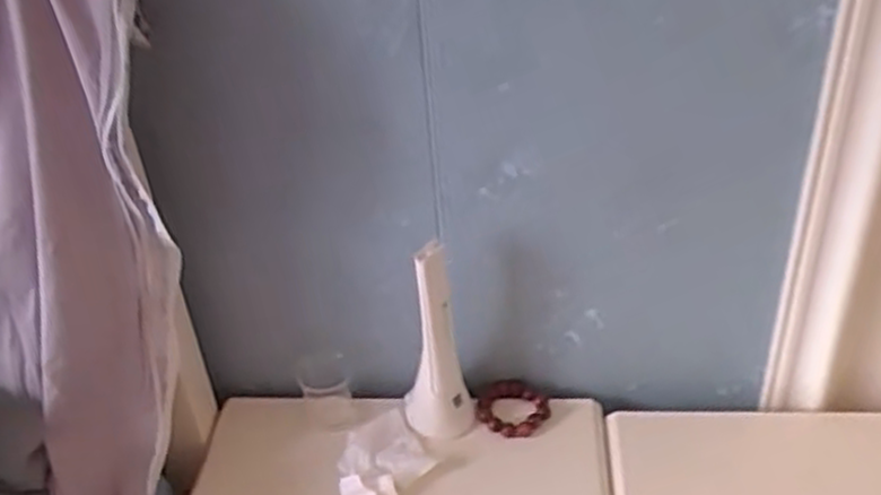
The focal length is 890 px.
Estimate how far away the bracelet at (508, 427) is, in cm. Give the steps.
Edges: (475, 410), (550, 410)
Real span: about 9.5 cm
Span in the image = 550 - 475 = 75 px
Depth = focal length * real span / span in the image = 890 * 9.5 / 75 = 112.7 cm
